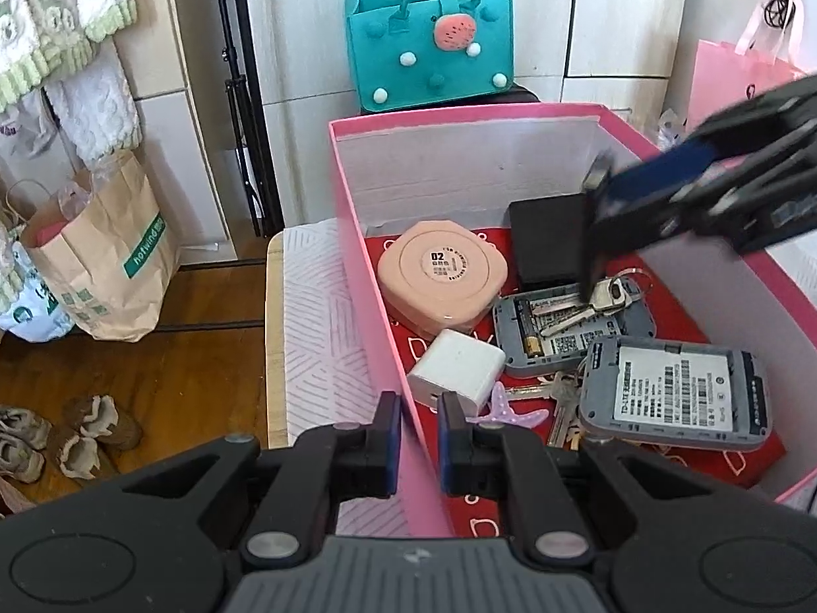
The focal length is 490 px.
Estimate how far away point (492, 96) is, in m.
0.913
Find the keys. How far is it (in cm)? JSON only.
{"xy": [607, 296], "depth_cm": 28.8}
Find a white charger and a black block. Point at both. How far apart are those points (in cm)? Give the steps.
White charger: pixel (457, 373), depth ≈ 26.3 cm
Black block: pixel (546, 241), depth ≈ 34.2 cm
Difference across the image ≈ 10.7 cm
Depth difference = 34.2 - 26.3 = 7.9 cm
Straight-line distance = sqrt(difference across the image^2 + depth difference^2) = sqrt(10.7^2 + 7.9^2) = 13.3 cm
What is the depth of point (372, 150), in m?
0.322
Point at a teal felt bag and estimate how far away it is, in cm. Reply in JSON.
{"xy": [430, 43], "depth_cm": 78.2}
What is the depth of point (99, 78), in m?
0.827
